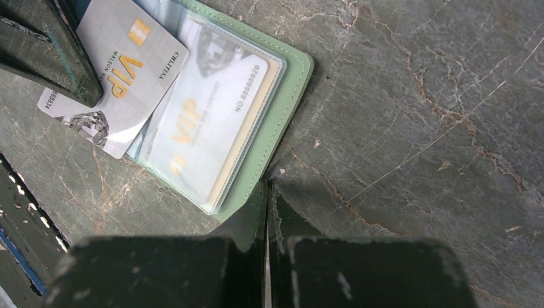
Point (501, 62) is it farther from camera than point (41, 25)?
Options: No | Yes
No
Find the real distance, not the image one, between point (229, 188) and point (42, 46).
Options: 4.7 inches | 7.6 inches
4.7 inches
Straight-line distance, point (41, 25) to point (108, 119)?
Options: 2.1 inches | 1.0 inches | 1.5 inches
2.1 inches
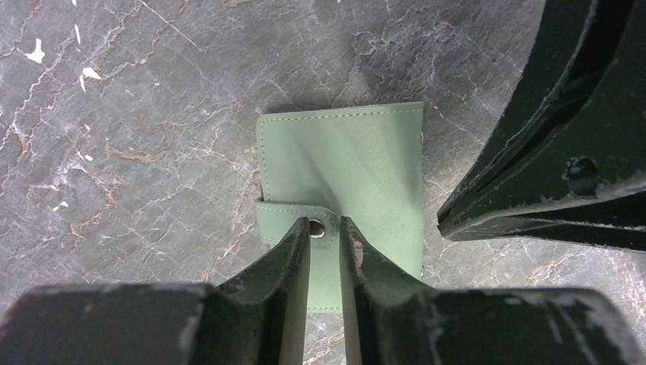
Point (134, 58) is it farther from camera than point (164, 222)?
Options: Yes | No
No
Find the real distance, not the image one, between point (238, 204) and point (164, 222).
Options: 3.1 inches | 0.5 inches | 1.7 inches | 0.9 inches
1.7 inches
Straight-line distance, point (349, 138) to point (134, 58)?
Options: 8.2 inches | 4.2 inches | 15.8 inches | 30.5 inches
4.2 inches
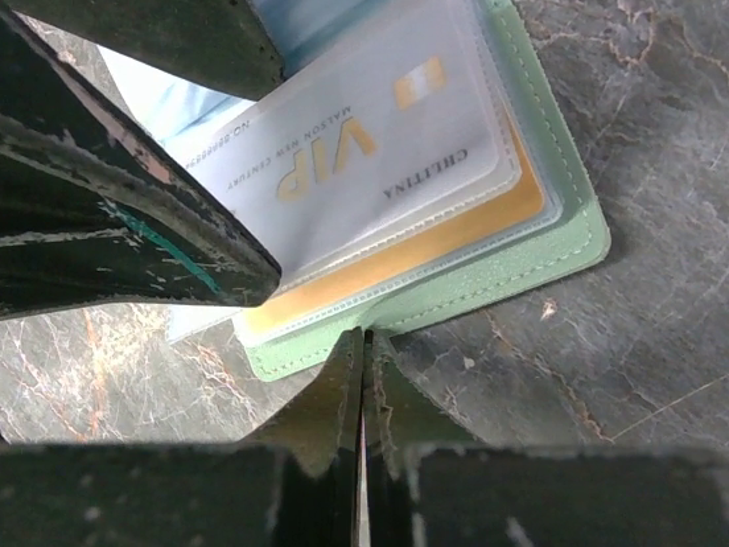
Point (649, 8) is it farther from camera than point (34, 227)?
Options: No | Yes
Yes
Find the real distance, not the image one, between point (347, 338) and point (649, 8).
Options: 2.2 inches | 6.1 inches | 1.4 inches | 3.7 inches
3.7 inches
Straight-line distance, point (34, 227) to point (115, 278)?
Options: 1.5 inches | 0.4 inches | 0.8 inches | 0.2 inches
0.8 inches
